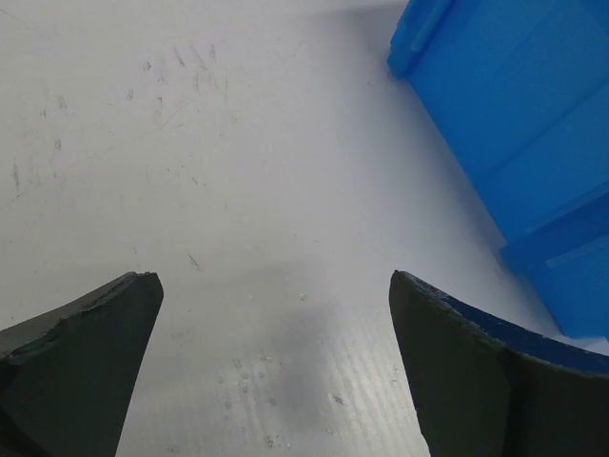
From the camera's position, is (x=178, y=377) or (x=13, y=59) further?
(x=13, y=59)

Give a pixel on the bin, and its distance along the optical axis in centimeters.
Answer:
[568, 143], 18.4 centimeters

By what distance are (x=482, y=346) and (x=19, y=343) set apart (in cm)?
9.3

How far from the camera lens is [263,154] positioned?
8.96 inches

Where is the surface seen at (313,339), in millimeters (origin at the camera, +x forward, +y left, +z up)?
(194, -4, -52)

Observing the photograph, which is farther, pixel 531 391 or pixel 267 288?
pixel 267 288

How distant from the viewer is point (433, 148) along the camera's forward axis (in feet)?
0.822

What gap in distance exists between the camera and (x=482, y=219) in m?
0.237

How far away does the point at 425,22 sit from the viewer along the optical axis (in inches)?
9.18

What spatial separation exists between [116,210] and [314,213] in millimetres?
101

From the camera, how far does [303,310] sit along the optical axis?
0.652 feet

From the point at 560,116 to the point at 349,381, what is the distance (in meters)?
0.147

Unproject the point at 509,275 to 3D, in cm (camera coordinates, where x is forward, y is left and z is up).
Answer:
(22.7, -10.8, -2.5)

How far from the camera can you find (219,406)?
175 millimetres

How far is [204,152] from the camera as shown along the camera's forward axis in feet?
0.726

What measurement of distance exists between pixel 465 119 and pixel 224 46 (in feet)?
0.490

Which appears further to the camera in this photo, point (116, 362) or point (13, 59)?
point (13, 59)

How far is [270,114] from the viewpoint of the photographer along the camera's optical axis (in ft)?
0.784
